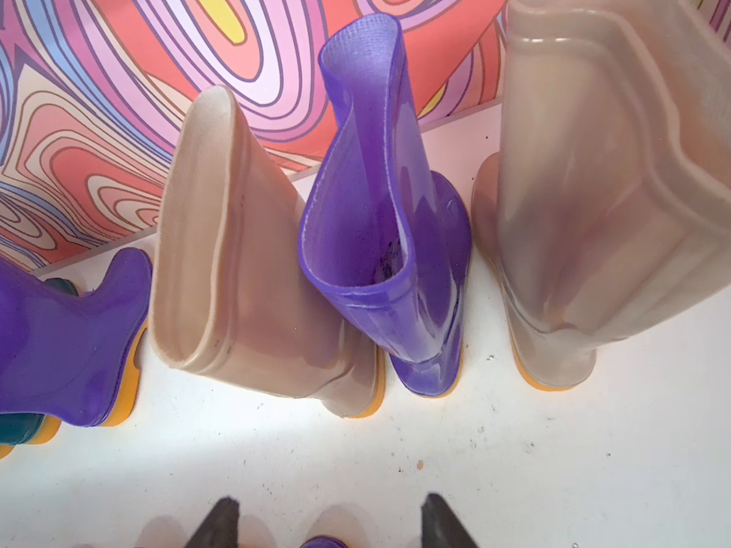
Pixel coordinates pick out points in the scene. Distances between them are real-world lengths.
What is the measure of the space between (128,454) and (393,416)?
0.33 meters

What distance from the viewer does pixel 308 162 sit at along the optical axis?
60.5cm

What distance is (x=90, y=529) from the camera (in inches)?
16.67

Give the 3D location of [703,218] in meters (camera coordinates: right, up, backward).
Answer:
(0.109, 0.016, -0.140)

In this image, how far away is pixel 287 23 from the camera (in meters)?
0.45

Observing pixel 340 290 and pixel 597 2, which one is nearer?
pixel 340 290

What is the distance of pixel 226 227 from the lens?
18.5 centimetres

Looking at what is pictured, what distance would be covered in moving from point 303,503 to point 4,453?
46.3cm

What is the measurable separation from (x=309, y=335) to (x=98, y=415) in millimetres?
362

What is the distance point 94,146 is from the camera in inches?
20.91

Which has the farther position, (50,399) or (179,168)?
(50,399)

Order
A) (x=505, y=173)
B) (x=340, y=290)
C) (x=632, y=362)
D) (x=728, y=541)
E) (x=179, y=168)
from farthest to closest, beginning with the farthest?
(x=632, y=362) > (x=728, y=541) > (x=505, y=173) > (x=179, y=168) > (x=340, y=290)

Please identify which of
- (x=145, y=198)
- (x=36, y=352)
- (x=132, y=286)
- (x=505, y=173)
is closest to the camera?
(x=505, y=173)

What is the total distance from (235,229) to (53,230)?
2.119 ft

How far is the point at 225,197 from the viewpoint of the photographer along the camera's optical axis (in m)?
0.19

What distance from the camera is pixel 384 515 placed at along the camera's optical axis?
355mm

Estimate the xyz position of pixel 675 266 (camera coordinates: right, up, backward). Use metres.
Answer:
(0.118, 0.002, -0.164)

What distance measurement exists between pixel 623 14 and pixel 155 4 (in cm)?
44.0

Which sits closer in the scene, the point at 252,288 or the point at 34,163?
the point at 252,288

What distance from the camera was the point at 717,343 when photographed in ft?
1.17

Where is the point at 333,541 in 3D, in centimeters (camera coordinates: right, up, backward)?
(-2.9, -21.4, -32.6)

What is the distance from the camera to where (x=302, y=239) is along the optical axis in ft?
0.53

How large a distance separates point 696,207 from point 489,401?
0.27 metres
